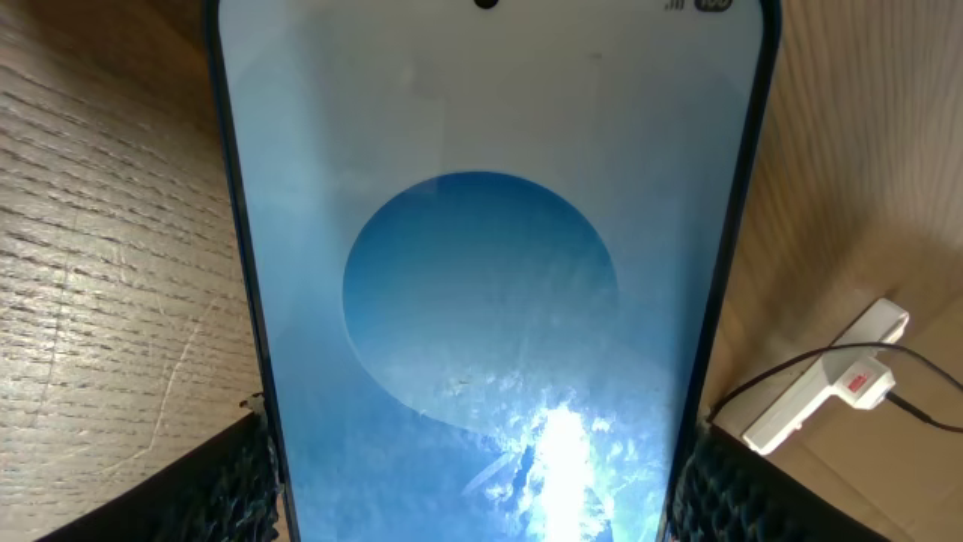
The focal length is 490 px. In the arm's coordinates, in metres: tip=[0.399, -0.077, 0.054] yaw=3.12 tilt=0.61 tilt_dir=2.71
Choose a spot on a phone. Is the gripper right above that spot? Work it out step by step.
Phone: at (489, 149)
Going straight down, the gripper lands at: (480, 444)
Error right in the picture: about 0.009 m
Error up in the picture: about 0.054 m
Picture right, in the arm's axes = (cos(yaw), sin(yaw)) = (cos(3.12), sin(3.12)) = (-1.000, 0.022)
Picture up, in the arm's axes = (-sin(yaw), cos(yaw)) = (-0.022, -1.000)
Move = error right * picture right + error up * picture up = 0.009 * (-1.000, 0.022) + 0.054 * (-0.022, -1.000) = (-0.010, -0.054) m
New position = tip + move = (0.399, -0.077) + (-0.010, -0.054) = (0.389, -0.131) m
Length of the move = sqrt((-0.010)^2 + (-0.054)^2) = 0.055 m
Lined up (within 0.02 m)? 0.055 >= 0.02, so no
